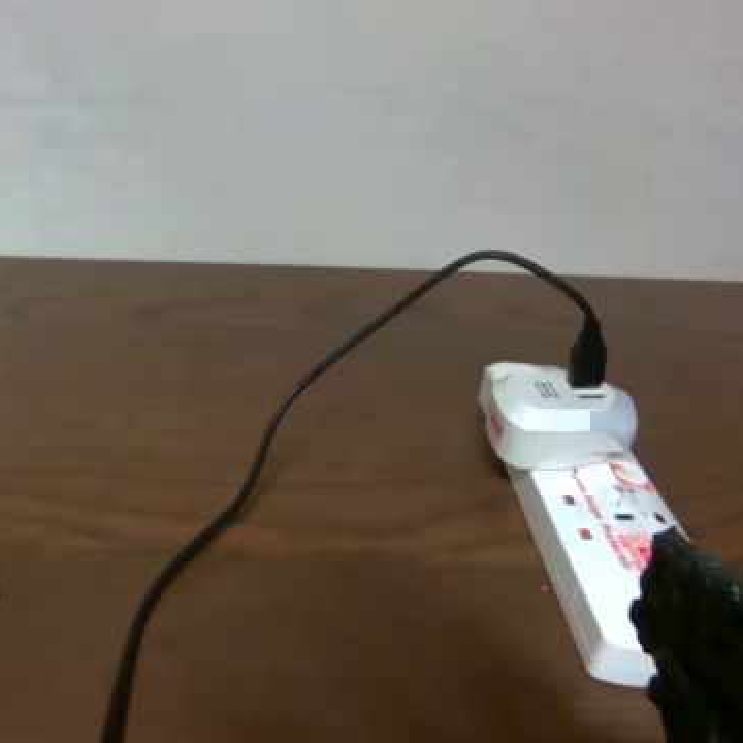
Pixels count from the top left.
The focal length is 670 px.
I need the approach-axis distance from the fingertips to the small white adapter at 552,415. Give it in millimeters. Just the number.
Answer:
219
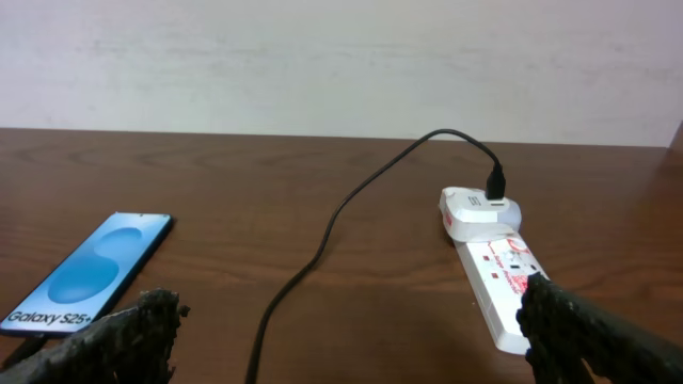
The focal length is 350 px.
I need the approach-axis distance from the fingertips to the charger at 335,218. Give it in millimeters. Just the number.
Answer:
279
